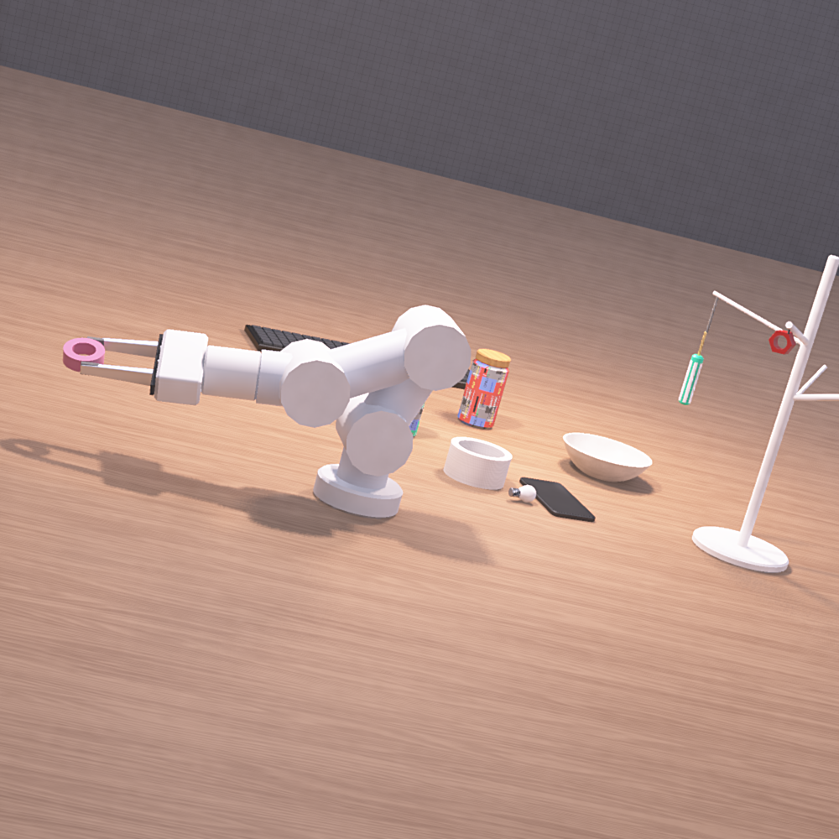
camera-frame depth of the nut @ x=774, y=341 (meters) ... 2.81
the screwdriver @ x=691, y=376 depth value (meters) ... 2.97
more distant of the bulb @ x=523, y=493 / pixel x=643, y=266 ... pixel x=643, y=266
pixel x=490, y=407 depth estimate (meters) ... 3.26
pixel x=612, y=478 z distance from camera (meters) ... 3.15
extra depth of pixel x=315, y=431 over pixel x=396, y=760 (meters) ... 1.06
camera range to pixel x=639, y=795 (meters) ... 2.01
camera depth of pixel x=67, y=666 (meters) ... 1.95
